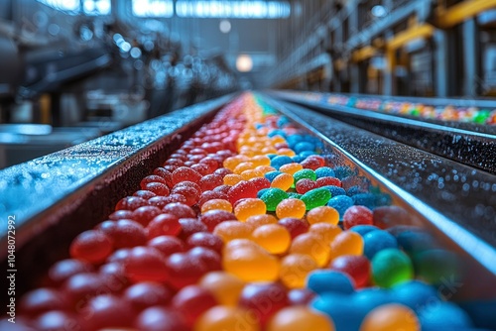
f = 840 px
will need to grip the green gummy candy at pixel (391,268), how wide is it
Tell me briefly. Best guess: 1.5 centimeters.
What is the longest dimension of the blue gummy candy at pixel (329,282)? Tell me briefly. 1.8 centimeters, roughly.
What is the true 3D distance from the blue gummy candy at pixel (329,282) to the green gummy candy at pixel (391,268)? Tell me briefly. Around 2.8 centimeters.
